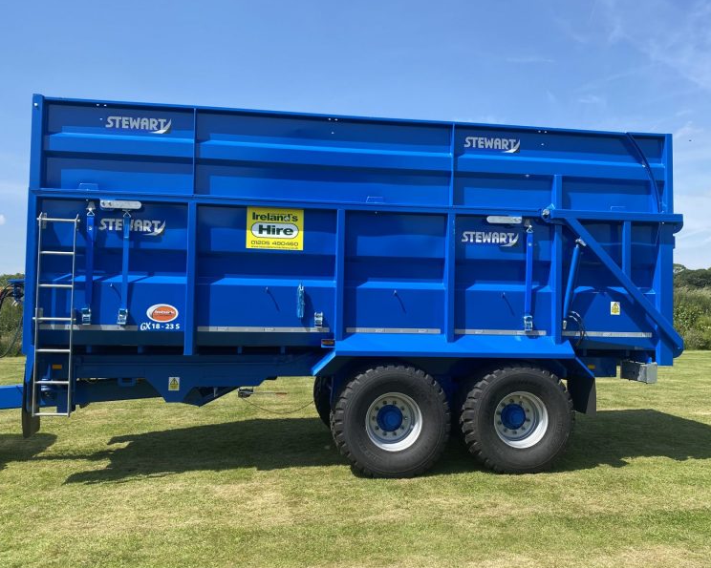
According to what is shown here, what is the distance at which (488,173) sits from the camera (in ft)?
18.4

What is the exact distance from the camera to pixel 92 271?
497cm

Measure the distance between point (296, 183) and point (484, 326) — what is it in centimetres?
236

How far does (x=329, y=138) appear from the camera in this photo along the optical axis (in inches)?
215

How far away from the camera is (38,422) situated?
5246 mm

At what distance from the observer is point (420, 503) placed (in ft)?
14.8

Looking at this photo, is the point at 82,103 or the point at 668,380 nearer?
the point at 82,103

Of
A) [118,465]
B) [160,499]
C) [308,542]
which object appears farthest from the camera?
[118,465]

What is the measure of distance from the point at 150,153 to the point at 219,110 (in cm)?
78

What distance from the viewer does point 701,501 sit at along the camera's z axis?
4.60 m

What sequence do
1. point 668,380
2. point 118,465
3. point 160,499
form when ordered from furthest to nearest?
point 668,380
point 118,465
point 160,499

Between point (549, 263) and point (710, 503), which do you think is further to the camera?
point (549, 263)

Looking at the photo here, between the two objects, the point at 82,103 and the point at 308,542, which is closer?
the point at 308,542

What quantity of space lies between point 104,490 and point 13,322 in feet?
41.2

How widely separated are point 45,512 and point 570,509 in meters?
4.20

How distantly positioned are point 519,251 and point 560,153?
1200 millimetres

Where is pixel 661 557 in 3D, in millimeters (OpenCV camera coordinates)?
(2023, 1811, 3585)

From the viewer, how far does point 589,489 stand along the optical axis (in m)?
4.86

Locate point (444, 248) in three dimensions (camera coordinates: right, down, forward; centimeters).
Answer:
(89, -35, 539)

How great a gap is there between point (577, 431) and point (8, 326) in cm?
1528

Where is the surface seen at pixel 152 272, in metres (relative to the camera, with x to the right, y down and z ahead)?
(-1.91, -0.11, 5.09)

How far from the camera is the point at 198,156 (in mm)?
5198

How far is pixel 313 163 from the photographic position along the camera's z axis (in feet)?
17.6
